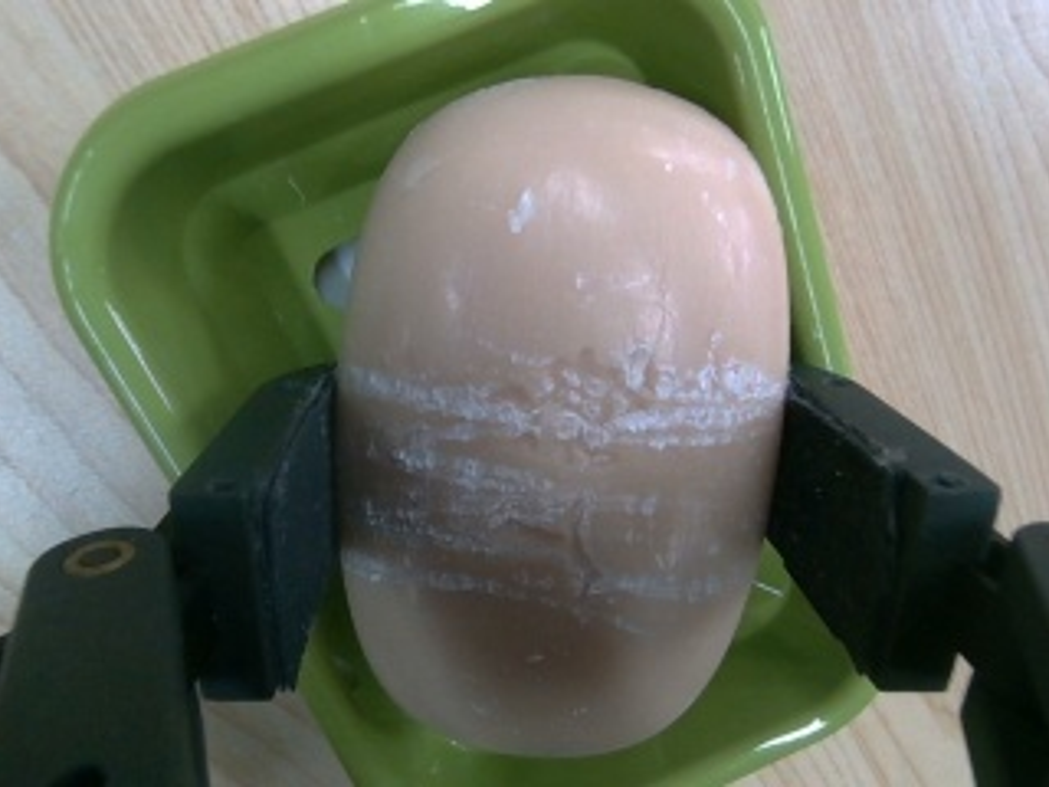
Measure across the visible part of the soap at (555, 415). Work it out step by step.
Actual size ≈ 5.0 cm
Endpoints: (338, 390), (778, 441)
Apparent size = √((778 − 338)² + (441 − 390)²) = 443 px
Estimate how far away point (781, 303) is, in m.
0.078
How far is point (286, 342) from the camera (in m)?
0.103
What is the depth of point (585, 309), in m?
0.070
